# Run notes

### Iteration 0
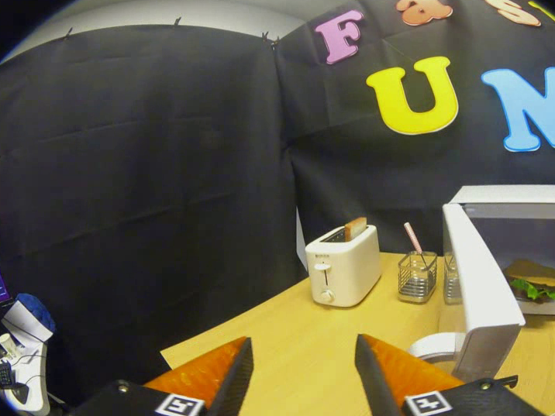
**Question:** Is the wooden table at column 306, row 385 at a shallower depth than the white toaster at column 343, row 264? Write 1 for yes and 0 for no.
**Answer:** 1

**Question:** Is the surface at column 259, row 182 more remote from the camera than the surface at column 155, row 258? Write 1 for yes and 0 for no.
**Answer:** 1


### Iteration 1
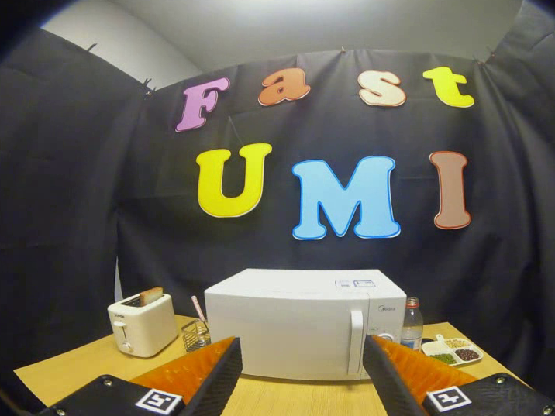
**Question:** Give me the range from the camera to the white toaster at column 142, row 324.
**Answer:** 19.9 inches

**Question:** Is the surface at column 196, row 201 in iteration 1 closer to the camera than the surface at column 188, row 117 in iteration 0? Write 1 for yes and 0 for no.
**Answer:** 0

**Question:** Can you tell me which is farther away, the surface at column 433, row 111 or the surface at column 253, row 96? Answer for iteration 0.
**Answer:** the surface at column 253, row 96

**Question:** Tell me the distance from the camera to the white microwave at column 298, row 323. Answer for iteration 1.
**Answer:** 16.5 inches

